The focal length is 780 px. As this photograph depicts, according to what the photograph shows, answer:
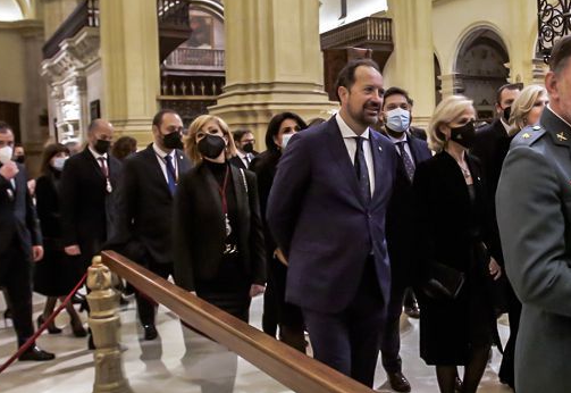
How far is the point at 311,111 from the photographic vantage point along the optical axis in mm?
7319

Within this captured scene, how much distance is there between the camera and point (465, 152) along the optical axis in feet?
12.0

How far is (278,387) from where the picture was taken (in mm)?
2321

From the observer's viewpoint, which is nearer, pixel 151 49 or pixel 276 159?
pixel 276 159

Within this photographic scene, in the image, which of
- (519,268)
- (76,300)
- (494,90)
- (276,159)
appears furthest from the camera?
(494,90)

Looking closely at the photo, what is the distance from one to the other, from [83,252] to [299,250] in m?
3.18

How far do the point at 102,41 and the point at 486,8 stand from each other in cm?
1087

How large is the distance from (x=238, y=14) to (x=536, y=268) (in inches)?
239

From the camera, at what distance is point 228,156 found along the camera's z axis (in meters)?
4.29

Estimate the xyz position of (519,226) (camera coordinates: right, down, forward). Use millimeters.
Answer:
(594, 75, 1923)

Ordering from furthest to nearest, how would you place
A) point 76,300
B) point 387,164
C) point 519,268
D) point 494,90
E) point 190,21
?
point 494,90 > point 190,21 > point 76,300 > point 387,164 > point 519,268

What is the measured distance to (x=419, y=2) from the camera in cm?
1683

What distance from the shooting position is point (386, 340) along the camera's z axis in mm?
4423

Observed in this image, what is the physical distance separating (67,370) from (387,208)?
2.75 metres

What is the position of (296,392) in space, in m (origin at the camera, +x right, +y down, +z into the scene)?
(0.03, 0.55, 2.17)

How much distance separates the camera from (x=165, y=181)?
5.23 meters

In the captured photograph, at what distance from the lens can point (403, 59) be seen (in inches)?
643

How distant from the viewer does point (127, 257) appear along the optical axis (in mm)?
5235

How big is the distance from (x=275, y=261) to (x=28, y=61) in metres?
26.3

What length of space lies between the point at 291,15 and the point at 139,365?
4220mm

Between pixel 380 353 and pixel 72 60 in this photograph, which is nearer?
pixel 380 353

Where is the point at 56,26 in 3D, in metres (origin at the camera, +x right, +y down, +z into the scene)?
(-5.89, -4.38, 21.52)

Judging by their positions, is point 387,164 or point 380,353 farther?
point 380,353
